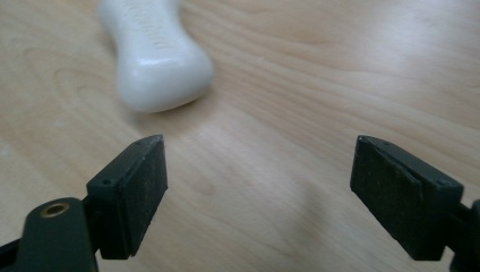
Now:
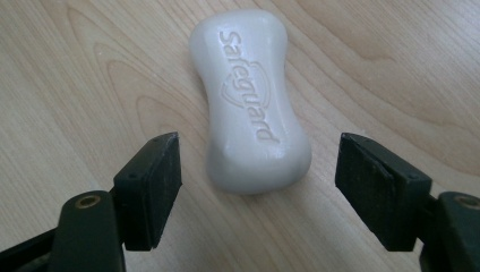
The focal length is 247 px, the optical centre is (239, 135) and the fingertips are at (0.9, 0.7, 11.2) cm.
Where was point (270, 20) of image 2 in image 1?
out of view
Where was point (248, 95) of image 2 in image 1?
[143, 22]
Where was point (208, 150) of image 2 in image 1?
[117, 76]
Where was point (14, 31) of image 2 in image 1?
out of view
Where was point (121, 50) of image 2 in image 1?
[39, 40]
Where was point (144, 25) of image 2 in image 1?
[60, 21]
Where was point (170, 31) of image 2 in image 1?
[84, 21]
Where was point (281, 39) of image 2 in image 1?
out of view
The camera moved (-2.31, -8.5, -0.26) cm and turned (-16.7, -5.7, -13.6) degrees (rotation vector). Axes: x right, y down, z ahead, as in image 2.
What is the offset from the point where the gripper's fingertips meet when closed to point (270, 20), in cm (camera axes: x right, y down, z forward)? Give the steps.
Same point in image 1: out of view, so can't triangulate
Estimated depth ~ 12.1 cm
Right of the camera = (x - centre x) * depth / focal length = (270 - 239) * 12.1 / 247 = 1.5 cm
Down from the camera = (y - centre y) * depth / focal length = (20 - 135) * 12.1 / 247 = -5.6 cm
From the fingertips = (right, down, depth) - fingertips = (1.5, -5.6, 12.1) - (0.9, 0.7, 11.2) = (0.6, -6.3, 0.9) cm
Between the fingers? no
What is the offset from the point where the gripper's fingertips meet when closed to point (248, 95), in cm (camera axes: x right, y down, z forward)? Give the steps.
Same point in image 1: (143, 22)
Lens distortion: small
With the camera's turn undone = (143, 22) rotated by (16.7, 5.7, 13.6) degrees = (196, -98)
Shift in y = -98 - 95 = -193 px
Pixels from centre = -98 - 135 = -233 px
Depth = (focal length * move down - pixels from centre * move ahead) / shift = (247 * (-8.5) - (-233) * (-0.26)) / (-193) = (-2099.5 - 60.58) / (-193) = -2160.08 / (-193) = 11.2 cm
Right of the camera = (x - centre x) * depth / focal length = (248 - 239) * 11.2 / 247 = 0.4 cm
Down from the camera = (y - centre y) * depth / focal length = (95 - 135) * 11.2 / 247 = -1.8 cm
From the fingertips = (right, down, depth) - fingertips = (0.4, -1.8, 11.2) - (0.9, 0.7, 11.2) = (-0.5, -2.5, 0.0) cm
Between the fingers? no
